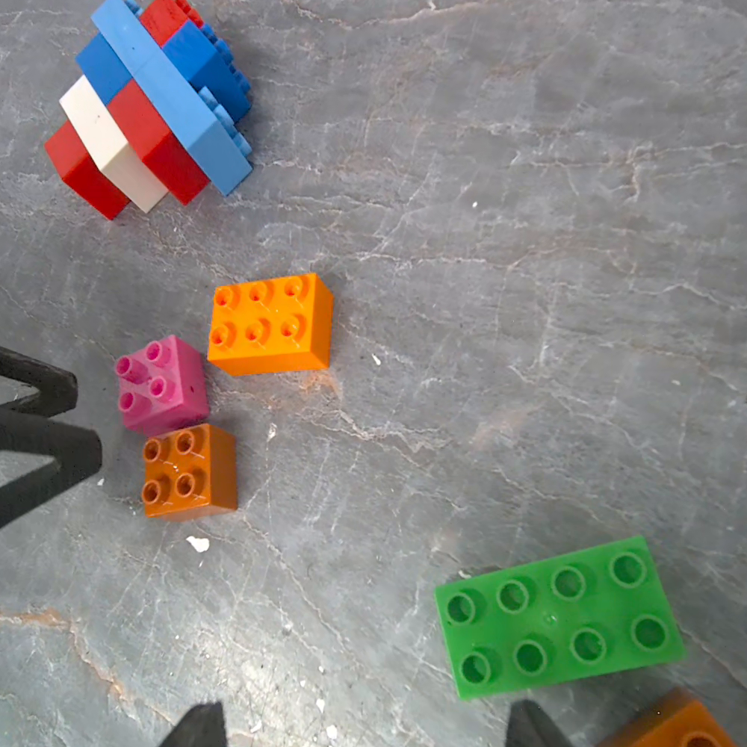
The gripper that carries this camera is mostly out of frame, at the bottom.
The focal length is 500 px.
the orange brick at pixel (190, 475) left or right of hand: left
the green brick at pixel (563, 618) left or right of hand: right
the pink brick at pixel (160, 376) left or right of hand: left
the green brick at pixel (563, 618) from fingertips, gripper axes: 5.7 cm right, 2.0 cm down, 4.7 cm forward
